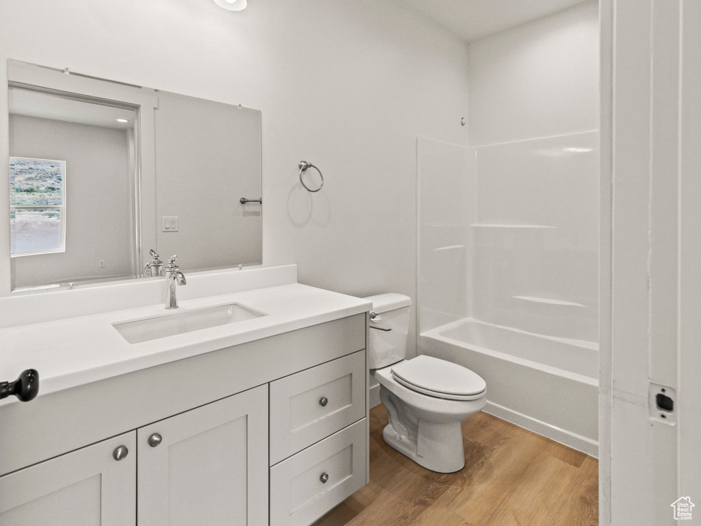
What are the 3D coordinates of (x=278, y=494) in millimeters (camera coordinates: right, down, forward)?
(-233, 746, 1213)

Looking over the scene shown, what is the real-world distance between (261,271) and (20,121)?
0.98 meters

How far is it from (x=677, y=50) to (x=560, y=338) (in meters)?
2.46

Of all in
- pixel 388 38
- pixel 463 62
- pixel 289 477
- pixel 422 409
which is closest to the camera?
pixel 289 477

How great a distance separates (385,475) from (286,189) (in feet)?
4.77

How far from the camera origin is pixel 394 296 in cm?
228

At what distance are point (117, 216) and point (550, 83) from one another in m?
2.73

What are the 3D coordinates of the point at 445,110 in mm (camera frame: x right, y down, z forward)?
(696, -1118, 2764)

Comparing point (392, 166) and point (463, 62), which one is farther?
point (463, 62)

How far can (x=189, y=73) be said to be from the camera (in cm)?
154

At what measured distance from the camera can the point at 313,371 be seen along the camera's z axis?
130cm

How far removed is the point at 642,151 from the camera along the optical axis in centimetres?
46

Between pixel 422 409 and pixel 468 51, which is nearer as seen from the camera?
pixel 422 409

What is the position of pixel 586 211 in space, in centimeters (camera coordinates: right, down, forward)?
(150, -33, 240)

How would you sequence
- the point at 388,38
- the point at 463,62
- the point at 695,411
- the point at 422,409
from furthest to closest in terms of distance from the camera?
1. the point at 463,62
2. the point at 388,38
3. the point at 422,409
4. the point at 695,411

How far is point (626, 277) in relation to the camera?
0.48 meters

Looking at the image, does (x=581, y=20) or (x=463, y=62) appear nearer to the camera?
(x=581, y=20)

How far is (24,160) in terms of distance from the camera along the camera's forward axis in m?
1.20

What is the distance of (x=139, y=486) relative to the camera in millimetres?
928

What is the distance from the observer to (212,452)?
1059mm

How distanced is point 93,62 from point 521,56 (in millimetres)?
2640

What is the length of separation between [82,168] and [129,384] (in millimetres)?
837

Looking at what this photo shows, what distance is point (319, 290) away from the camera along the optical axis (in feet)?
5.57
